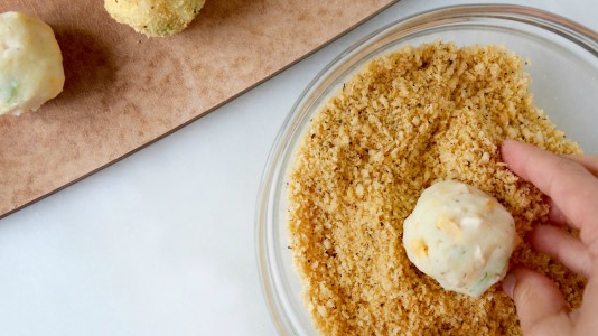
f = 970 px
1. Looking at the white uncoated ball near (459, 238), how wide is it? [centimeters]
about 4 cm
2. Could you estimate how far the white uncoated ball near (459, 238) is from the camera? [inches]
about 13 in
